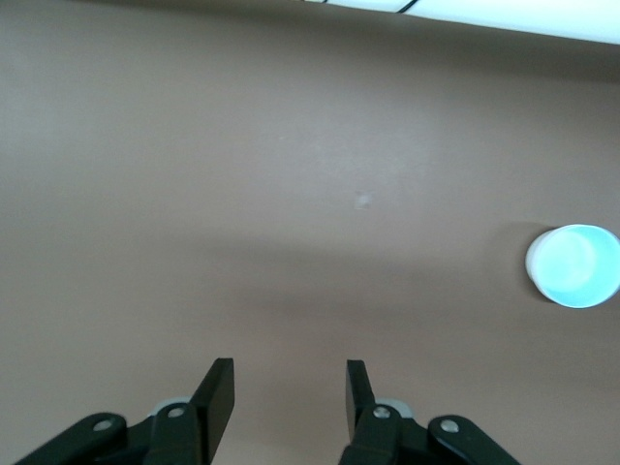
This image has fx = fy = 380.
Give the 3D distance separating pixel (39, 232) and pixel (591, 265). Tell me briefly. The straight-line distance between pixel (39, 232) and pixel (591, 265) is 89.2 cm.
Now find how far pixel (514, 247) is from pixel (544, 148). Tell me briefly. The Euclidean distance from pixel (544, 148) to pixel (514, 247) measures 15.5 cm.
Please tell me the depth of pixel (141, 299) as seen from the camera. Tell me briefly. From where the picture was taken, pixel (141, 299) is about 63.8 cm away.
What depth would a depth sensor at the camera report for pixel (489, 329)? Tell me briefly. In this image, the depth of pixel (489, 329) is roughly 59.8 cm.
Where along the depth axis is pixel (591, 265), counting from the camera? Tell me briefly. Along the camera's viewing axis, pixel (591, 265) is 55.8 cm out.
